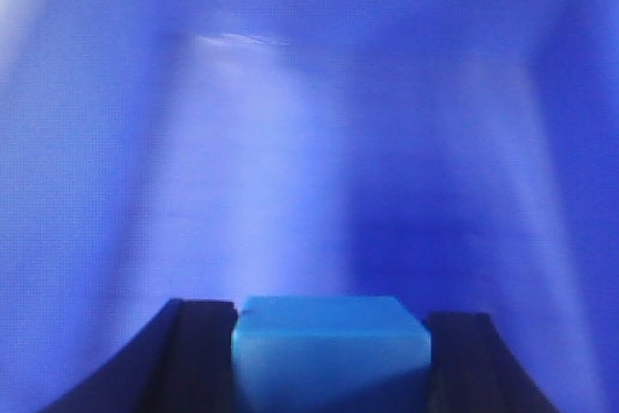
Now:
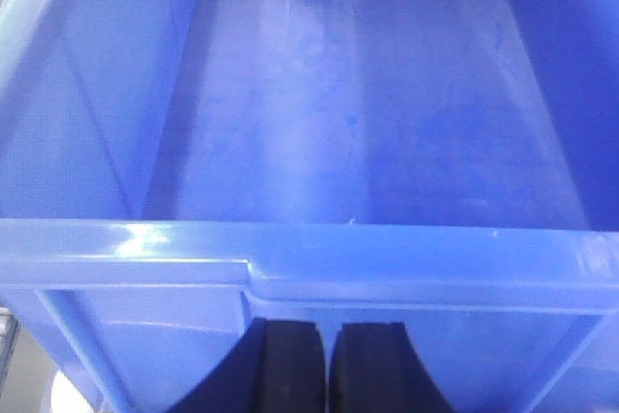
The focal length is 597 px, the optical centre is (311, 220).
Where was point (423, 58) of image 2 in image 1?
[424, 155]
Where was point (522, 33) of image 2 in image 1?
[543, 123]
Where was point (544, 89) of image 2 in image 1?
[566, 209]
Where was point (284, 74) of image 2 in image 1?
[256, 176]
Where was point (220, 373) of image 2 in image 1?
on the gripper
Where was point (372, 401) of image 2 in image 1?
on the gripper
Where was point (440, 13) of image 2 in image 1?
[447, 89]
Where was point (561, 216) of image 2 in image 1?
[578, 400]
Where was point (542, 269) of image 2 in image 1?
out of view
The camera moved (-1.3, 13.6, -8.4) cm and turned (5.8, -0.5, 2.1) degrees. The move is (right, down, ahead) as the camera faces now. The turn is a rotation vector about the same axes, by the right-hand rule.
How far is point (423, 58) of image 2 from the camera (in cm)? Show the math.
In image 1: (424, 155)
Lens distortion: small
With the camera's turn undone = (424, 155) rotated by (-5.8, 0.5, -2.1) degrees = (427, 211)
Parallax in y = 211 - 58 = 153 px
Pixels from centre = 211 - 220 = -9 px
Depth = (focal length · move down - pixels from centre · move ahead) / parallax = (597 · 13.6 - (-9) · (-8.4)) / 153 = (8119.2 - 75.6) / 153 = 8043.6 / 153 = 52.6 cm
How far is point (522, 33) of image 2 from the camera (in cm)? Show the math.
In image 1: (543, 123)
Lens distortion: small
With the camera's turn undone = (543, 123) rotated by (-5.8, 0.5, -2.1) degrees = (544, 176)
Parallax in y = 176 - 33 = 143 px
Pixels from centre = 176 - 220 = -44 px
Depth = (focal length · move down - pixels from centre · move ahead) / parallax = (597 · 13.6 - (-44) · (-8.4)) / 143 = (8119.2 - 369.6) / 143 = 7749.6 / 143 = 54.2 cm
